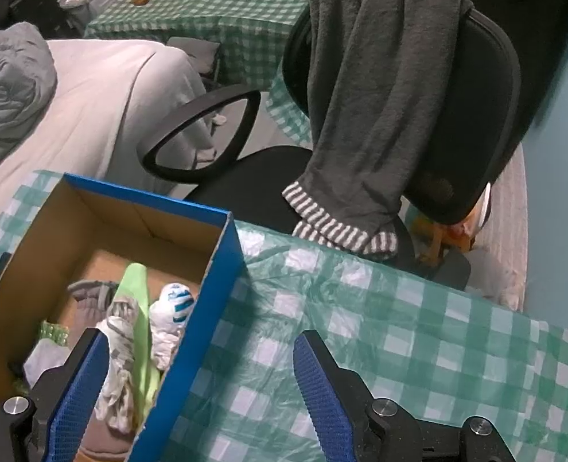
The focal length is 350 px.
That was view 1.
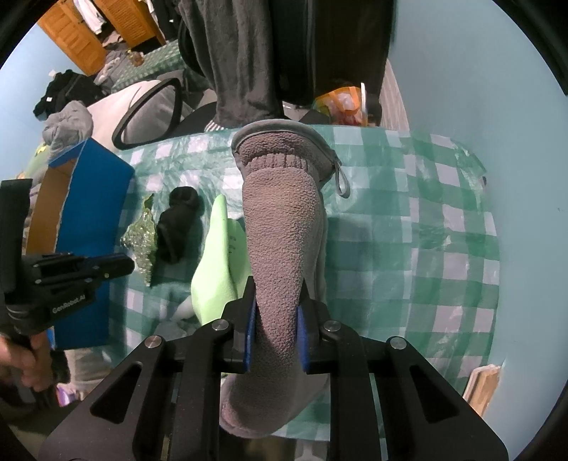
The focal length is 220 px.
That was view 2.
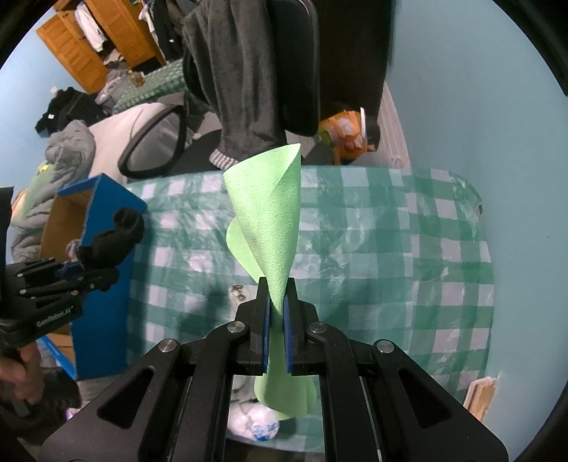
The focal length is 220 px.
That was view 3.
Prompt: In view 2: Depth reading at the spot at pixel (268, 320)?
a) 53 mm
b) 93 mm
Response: b) 93 mm

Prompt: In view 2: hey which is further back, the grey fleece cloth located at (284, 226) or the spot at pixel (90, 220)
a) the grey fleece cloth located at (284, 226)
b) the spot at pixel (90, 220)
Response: b) the spot at pixel (90, 220)

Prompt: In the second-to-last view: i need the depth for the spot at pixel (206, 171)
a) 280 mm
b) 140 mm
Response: a) 280 mm

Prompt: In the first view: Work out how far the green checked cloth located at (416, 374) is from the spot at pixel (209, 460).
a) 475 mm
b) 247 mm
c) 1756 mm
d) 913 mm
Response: b) 247 mm

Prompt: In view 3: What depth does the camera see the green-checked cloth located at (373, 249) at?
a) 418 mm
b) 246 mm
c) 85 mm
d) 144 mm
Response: b) 246 mm

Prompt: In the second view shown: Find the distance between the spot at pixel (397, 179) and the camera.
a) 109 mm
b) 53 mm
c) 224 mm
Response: c) 224 mm

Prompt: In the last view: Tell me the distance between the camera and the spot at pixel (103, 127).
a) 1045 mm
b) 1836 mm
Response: a) 1045 mm

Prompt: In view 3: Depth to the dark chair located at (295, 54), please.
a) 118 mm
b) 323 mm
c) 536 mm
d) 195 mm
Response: b) 323 mm

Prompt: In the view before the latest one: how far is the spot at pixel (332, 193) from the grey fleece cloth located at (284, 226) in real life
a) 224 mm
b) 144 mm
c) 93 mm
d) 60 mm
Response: b) 144 mm

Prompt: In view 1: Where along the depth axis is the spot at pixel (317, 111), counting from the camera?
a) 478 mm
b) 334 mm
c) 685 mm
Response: c) 685 mm

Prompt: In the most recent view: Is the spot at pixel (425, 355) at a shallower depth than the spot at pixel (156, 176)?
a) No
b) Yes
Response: b) Yes

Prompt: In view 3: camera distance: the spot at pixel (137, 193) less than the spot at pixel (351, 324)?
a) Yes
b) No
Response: b) No

